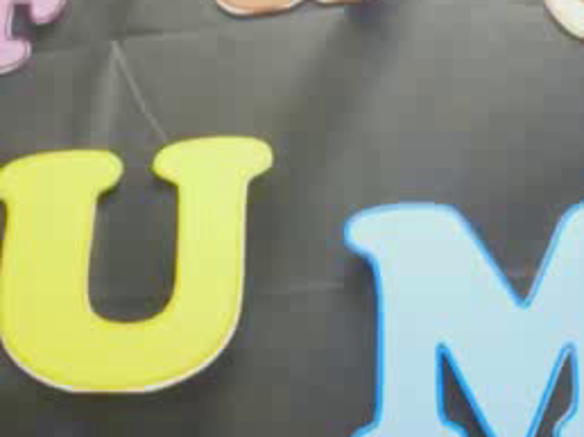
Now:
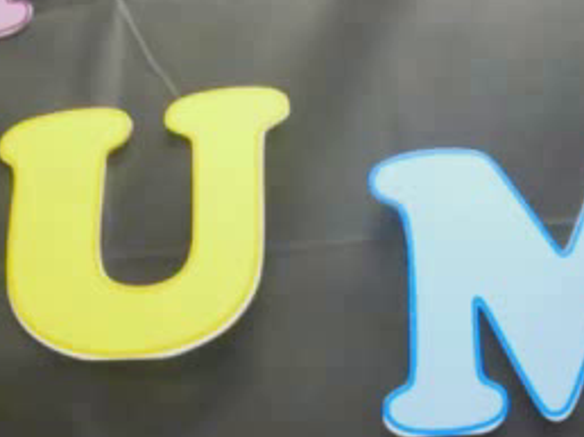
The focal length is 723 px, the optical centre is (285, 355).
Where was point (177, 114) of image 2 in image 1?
[165, 160]
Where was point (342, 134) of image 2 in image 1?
[320, 185]
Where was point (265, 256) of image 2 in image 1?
[244, 300]
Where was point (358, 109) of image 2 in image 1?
[337, 161]
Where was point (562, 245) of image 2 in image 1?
[523, 296]
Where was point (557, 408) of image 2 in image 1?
out of view
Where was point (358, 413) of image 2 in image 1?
out of view
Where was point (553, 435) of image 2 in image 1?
out of view
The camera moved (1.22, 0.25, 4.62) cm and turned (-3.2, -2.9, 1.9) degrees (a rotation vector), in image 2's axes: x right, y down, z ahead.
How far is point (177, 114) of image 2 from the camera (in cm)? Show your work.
Match in image 1: (165, 160)
Lens distortion: too large to triangulate
Depth ≈ 77.7 cm
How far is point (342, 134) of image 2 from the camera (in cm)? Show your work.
Match in image 1: (320, 185)
Lens distortion: too large to triangulate
Depth ≈ 76.4 cm
